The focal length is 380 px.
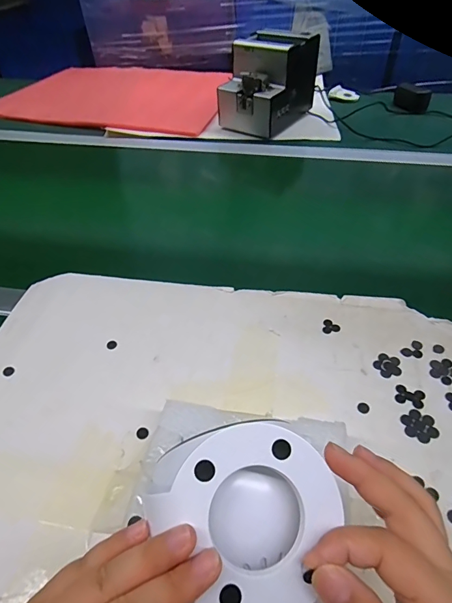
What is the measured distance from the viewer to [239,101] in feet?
2.415

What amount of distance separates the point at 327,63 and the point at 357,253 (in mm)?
636

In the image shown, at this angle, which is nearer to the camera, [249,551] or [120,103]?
[249,551]

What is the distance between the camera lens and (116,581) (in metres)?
0.162

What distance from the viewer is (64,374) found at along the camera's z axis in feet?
1.231

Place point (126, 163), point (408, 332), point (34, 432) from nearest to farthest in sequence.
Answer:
1. point (34, 432)
2. point (408, 332)
3. point (126, 163)

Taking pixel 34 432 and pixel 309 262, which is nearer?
pixel 34 432

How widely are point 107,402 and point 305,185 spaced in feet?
3.517

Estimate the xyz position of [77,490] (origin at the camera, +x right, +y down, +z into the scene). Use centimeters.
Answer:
(-11.8, 15.0, 29.9)

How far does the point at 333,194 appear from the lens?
1272mm

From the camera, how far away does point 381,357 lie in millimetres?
380

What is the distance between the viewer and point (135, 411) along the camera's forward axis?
0.347 m

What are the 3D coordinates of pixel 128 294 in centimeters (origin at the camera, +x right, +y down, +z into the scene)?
(-11.3, -0.9, 43.7)

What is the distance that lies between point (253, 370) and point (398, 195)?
3.741 feet

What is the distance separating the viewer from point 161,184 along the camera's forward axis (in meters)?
1.230

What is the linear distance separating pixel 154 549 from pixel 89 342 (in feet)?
0.881

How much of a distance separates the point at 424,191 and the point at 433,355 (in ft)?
3.514

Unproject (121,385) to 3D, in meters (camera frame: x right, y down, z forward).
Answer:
(-0.101, 0.082, 0.366)

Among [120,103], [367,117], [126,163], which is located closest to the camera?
[367,117]

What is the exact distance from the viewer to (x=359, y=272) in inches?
56.09

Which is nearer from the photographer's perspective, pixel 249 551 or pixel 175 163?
pixel 249 551

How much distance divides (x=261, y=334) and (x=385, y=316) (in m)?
0.139

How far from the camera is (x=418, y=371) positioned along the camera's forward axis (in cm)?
36.8
